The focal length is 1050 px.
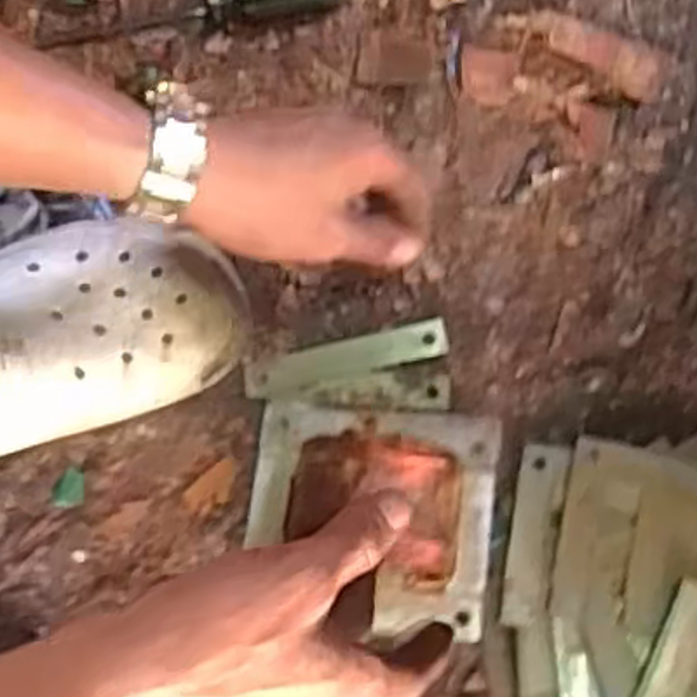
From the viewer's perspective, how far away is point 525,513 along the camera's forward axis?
0.56 metres

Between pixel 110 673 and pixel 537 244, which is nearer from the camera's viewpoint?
pixel 110 673

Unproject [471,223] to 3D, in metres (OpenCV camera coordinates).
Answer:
(0.071, -0.072, 0.599)

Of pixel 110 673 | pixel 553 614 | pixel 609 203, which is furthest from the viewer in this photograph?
pixel 609 203

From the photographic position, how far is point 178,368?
56.8 cm

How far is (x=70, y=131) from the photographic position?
0.40m

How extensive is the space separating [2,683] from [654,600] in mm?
315

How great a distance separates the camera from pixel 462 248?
0.59 meters

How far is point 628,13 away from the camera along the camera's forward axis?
59.0cm

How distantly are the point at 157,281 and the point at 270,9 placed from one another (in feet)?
0.59

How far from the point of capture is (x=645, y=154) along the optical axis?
585mm

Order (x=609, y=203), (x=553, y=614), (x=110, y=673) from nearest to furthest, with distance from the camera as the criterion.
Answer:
1. (x=110, y=673)
2. (x=553, y=614)
3. (x=609, y=203)

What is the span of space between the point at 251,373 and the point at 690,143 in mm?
283

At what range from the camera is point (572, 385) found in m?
0.58

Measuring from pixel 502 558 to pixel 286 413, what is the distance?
137 mm

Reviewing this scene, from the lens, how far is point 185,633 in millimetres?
351

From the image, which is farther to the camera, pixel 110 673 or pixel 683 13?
pixel 683 13

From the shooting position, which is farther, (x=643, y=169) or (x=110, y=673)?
(x=643, y=169)

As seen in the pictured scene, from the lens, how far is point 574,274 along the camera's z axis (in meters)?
0.59

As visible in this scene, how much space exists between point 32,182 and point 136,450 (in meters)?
0.22

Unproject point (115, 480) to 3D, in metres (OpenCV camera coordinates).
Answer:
(-0.126, 0.070, 0.605)

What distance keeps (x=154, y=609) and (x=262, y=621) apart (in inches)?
1.36

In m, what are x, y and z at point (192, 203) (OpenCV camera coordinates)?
(-0.063, -0.060, 0.431)
